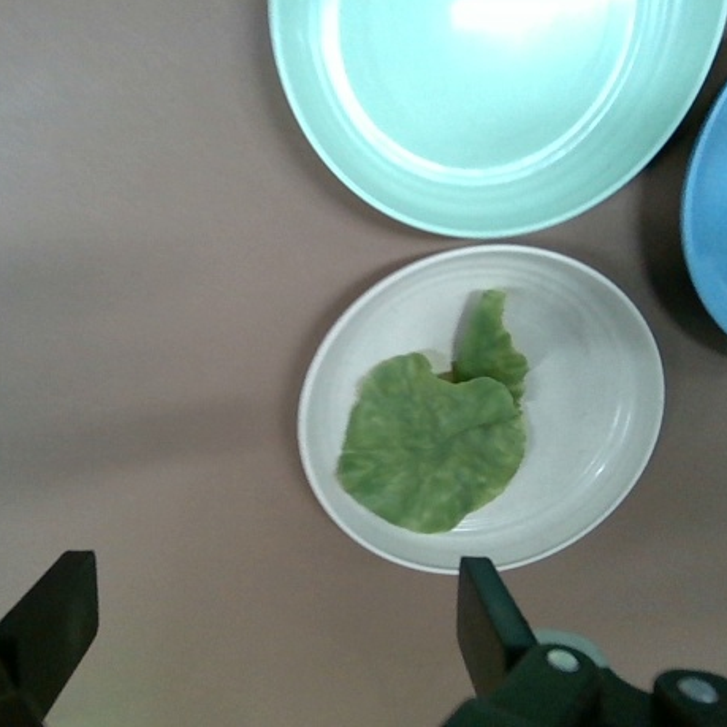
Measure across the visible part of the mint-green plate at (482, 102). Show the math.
True span ≈ 18.0 cm
Opposite edges: (290, 102), (691, 102)
Span in the image = 691 - 290 = 401 px
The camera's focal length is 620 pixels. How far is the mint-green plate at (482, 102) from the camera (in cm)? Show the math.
Depth = focal length × true span / span in the image = 620 × 18.0 / 401 = 27.8 cm
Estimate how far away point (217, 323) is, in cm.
33.6
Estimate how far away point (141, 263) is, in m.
0.324
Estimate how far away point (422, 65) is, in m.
0.285
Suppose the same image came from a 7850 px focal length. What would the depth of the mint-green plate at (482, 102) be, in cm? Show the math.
Depth = focal length × true span / span in the image = 7850 × 18.0 / 401 = 352.4 cm
